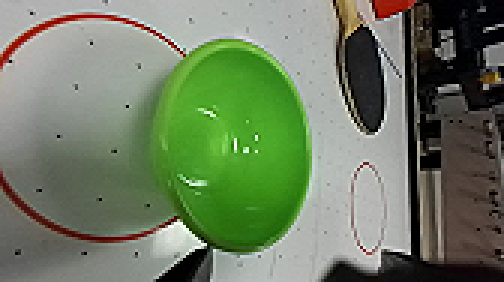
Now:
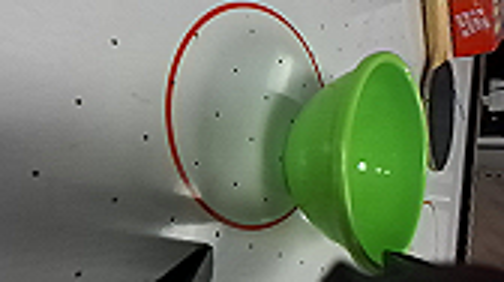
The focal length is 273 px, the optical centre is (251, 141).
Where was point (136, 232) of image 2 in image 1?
out of view
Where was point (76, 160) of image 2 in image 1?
out of view
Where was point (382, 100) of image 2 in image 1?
[251, 86]
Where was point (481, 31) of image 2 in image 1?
out of view
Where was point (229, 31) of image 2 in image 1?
[58, 48]
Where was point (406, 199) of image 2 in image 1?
[292, 176]
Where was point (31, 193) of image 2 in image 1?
out of view
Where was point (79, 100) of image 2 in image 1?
out of view
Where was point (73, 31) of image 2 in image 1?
out of view
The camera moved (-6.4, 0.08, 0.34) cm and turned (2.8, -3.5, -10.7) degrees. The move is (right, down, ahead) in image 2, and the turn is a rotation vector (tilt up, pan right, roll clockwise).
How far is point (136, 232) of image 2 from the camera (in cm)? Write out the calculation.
Same point in image 1: out of view, so can't triangulate
Depth by eye ~ 10.4 cm
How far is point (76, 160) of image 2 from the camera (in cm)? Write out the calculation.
Same point in image 1: out of view, so can't triangulate
Depth by eye ~ 9.1 cm
